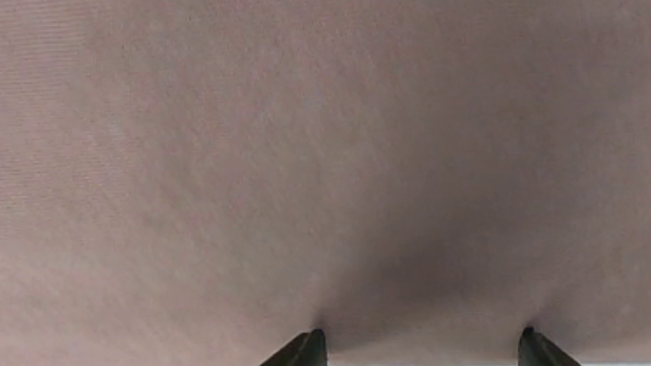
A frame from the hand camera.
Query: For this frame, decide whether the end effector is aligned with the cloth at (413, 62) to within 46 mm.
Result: no
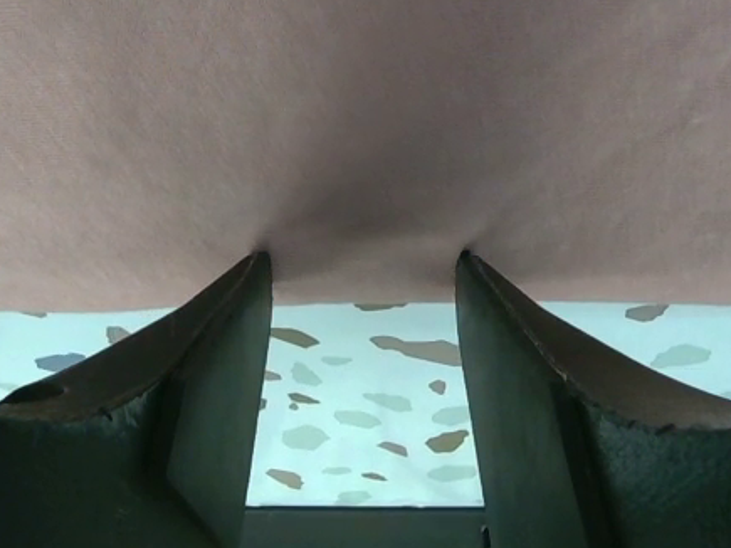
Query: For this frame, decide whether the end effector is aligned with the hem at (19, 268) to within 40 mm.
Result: no
